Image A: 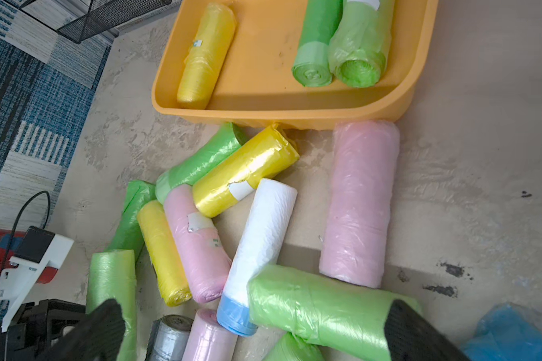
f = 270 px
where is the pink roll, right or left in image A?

Right

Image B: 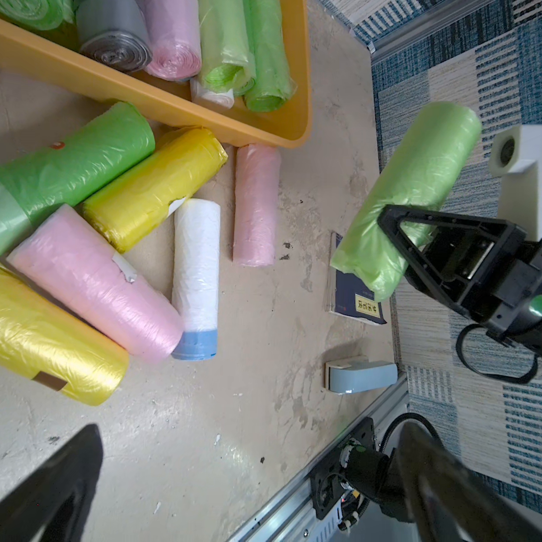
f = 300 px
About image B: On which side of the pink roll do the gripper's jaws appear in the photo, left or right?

Right

